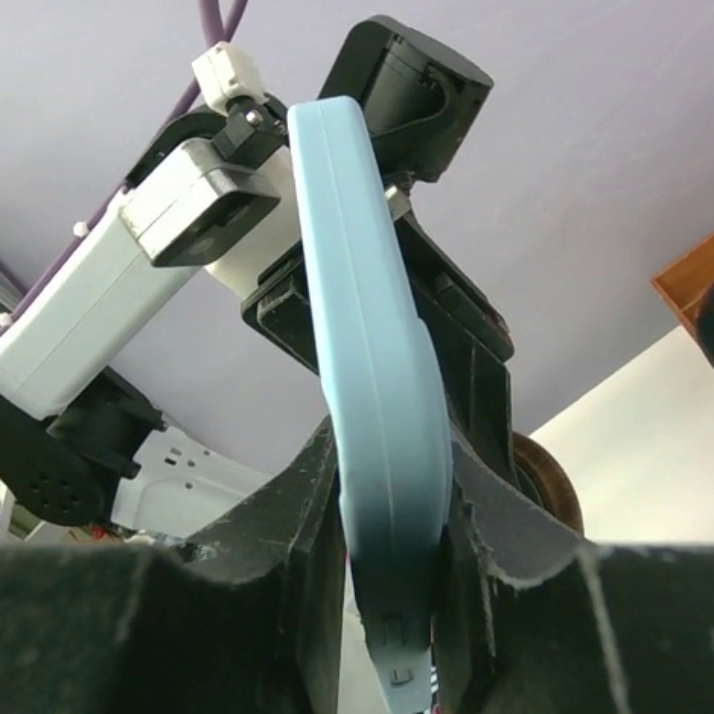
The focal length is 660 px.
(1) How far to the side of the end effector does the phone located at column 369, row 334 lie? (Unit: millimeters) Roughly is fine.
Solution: left by 2
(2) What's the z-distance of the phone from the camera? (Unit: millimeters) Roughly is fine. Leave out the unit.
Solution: 88
